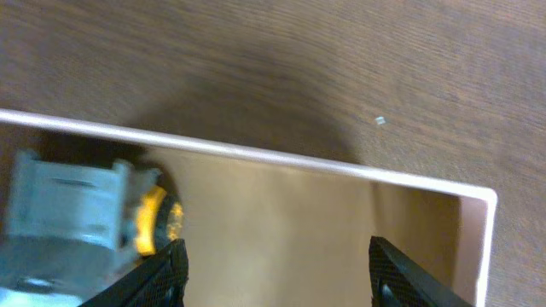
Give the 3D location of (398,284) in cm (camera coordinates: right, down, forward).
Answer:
(3.4, 3.5, 7.2)

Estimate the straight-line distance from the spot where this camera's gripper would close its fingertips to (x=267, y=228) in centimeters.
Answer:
8.8

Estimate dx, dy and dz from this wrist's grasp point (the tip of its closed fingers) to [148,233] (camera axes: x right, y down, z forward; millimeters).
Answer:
(-59, 4, 39)

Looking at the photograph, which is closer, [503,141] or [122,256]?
[122,256]

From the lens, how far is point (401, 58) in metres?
0.192

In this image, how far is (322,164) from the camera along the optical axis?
0.610 feet

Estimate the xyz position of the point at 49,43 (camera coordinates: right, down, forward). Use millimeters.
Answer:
(-150, -74, 186)

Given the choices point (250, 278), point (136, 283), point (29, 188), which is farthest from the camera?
point (250, 278)

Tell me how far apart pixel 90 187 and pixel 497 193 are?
0.245 m

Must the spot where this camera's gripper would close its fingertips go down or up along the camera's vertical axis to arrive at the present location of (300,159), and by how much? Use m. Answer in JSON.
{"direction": "up", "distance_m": 0.030}

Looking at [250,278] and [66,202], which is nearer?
[66,202]

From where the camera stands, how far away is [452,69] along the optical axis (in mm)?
193

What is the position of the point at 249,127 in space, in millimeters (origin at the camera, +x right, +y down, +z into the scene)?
(-14, -17, 186)

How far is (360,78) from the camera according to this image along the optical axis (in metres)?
0.190

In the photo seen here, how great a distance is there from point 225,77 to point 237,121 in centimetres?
3.2

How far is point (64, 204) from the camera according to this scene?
117 millimetres

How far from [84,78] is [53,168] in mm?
94

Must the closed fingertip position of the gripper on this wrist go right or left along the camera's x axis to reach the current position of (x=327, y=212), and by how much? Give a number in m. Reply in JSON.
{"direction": "right", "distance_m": 0.038}

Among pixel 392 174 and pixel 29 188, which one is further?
pixel 392 174

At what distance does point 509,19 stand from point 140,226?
275 mm

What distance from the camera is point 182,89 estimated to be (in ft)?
0.613

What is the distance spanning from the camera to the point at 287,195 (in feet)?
0.601

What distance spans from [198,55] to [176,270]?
5.79 inches

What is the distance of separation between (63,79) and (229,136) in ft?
0.390

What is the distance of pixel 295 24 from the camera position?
0.191 metres

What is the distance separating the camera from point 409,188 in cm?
18.7

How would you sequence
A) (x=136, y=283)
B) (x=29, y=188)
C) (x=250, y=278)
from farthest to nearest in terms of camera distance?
(x=250, y=278), (x=29, y=188), (x=136, y=283)
